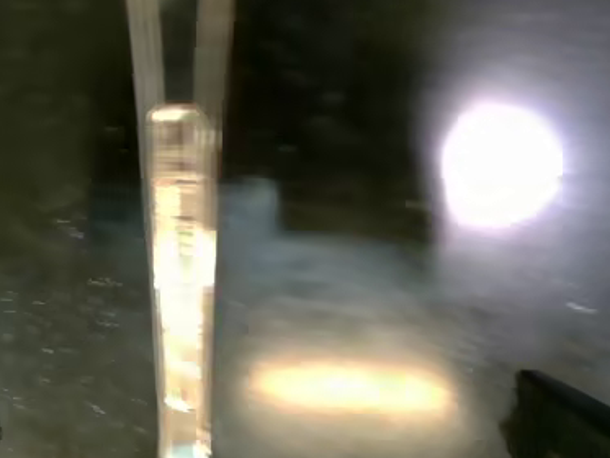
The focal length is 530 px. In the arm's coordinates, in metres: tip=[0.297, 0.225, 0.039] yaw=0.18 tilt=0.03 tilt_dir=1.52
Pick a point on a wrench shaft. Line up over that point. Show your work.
Wrench shaft: at (180, 246)
Where the gripper would land: (246, 303)
Error right in the image ≈ -0.016 m
Error up in the image ≈ 0.015 m
Image right, in the arm's axes = (cos(yaw), sin(yaw)) = (cos(0.18), sin(0.18)) = (0.984, 0.179)
Image up, in the arm's axes = (-sin(yaw), cos(yaw)) = (-0.179, 0.984)
Move = error right · image right + error up · image up = -0.016 · (0.984, 0.179) + 0.015 · (-0.179, 0.984) = (-0.018, 0.012) m
New position = tip + move = (0.297, 0.225) + (-0.018, 0.012) = (0.279, 0.237) m
Length of the move = √((-0.018)² + 0.012²) = 0.022 m
Lined up to begin with (within 0.02 m)? 0.022 ≥ 0.02, so no
